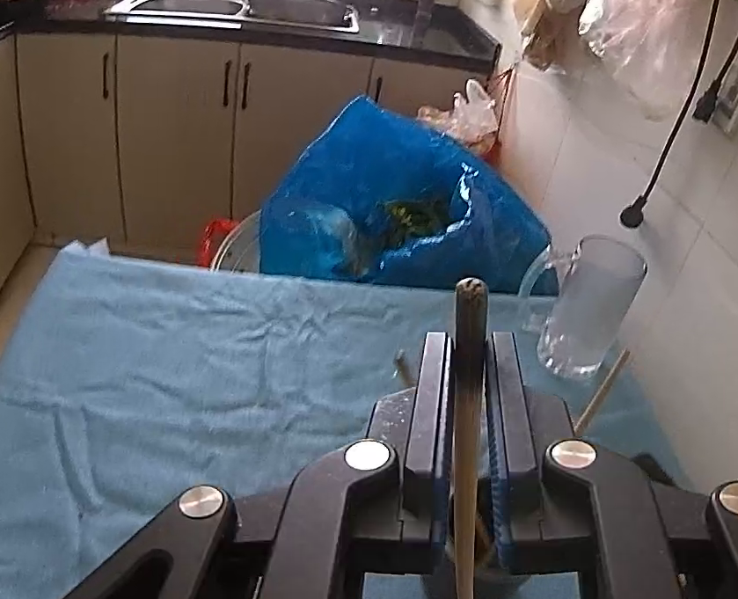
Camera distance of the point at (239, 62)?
1333 mm or so.
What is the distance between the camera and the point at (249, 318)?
Estimated at 590 mm.
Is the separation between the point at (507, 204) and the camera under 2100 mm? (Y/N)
Y
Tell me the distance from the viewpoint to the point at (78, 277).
Somewhere near 581 mm.
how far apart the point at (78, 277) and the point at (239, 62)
Somewhere around 967 mm.
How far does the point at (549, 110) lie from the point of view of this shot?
It's about 1054 mm away.
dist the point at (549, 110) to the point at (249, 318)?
Just about 811 mm.
